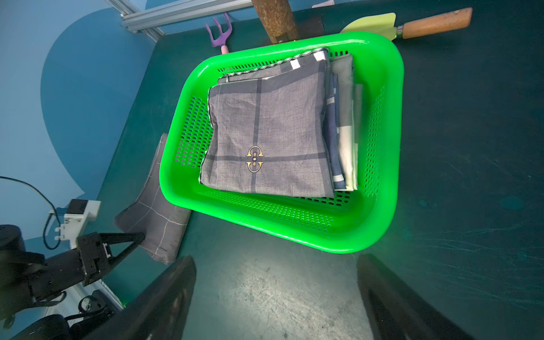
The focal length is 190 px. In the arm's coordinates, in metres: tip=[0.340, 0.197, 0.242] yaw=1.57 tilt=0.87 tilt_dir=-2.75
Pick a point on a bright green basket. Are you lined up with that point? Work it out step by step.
Bright green basket: pixel (294, 232)
Going straight down, the gripper lands at: (319, 252)
Gap right in the image ~ -0.027 m
Gap up in the image ~ 0.019 m
Image right, in the arm's axes = (cos(yaw), sin(yaw)) = (cos(1.57), sin(1.57)) = (0.001, 1.000)
Image up, in the arm's axes = (-sin(yaw), cos(yaw)) = (-1.000, 0.001)
Move = gap right * image right + gap up * image up = -0.027 * (0.001, 1.000) + 0.019 * (-1.000, 0.001) = (-0.019, -0.027) m
New position = tip + move = (0.340, 0.197) + (-0.019, -0.027) = (0.321, 0.170) m
Distance to move = sqrt((-0.019)**2 + (-0.027)**2) = 0.033 m
Lined up (within 0.02 m)? 0.033 >= 0.02, so no
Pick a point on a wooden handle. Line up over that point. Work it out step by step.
Wooden handle: pixel (426, 21)
Going straight down, the gripper lands at: (319, 252)
Gap right in the image ~ 0.174 m
Gap up in the image ~ 0.309 m
Image right, in the arm's axes = (cos(yaw), sin(yaw)) = (cos(1.57), sin(1.57)) = (0.001, 1.000)
Image up, in the arm's axes = (-sin(yaw), cos(yaw)) = (-1.000, 0.001)
Move = gap right * image right + gap up * image up = 0.174 * (0.001, 1.000) + 0.309 * (-1.000, 0.001) = (-0.309, 0.174) m
New position = tip + move = (0.340, 0.197) + (-0.309, 0.174) = (0.031, 0.371) m
Distance to move = sqrt((-0.309)**2 + 0.174**2) = 0.355 m
Lined up before moving (within 0.02 m)? 0.355 >= 0.02, so no
